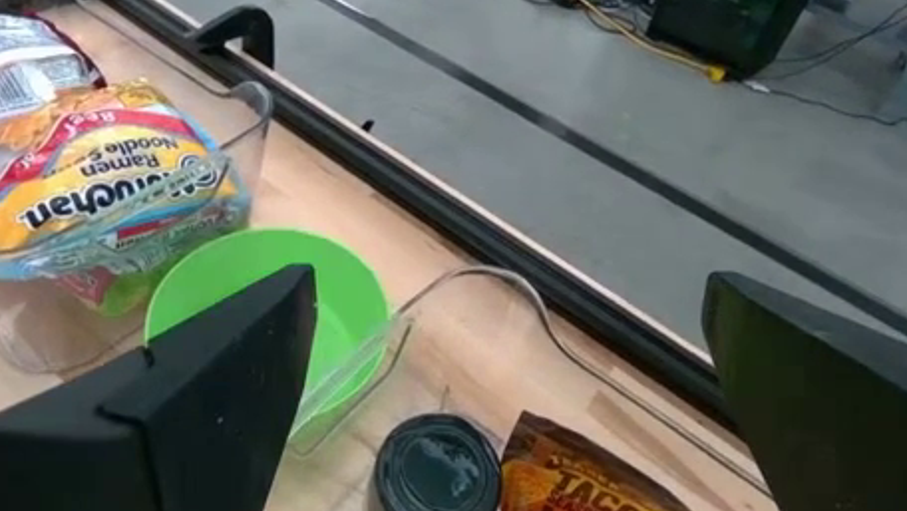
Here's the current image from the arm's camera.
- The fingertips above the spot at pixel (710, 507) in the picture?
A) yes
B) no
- A
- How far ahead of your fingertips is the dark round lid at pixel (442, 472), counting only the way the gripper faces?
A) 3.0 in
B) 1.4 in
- A
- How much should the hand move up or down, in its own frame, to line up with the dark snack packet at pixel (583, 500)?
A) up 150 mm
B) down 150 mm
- B
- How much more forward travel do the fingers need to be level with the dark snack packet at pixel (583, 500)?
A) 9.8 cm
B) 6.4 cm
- A
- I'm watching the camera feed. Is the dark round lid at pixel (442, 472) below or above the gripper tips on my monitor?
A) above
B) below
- B
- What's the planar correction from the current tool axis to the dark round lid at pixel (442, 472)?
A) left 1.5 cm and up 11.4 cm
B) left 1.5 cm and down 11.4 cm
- B
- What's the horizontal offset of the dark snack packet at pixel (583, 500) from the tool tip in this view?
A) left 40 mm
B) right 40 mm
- B
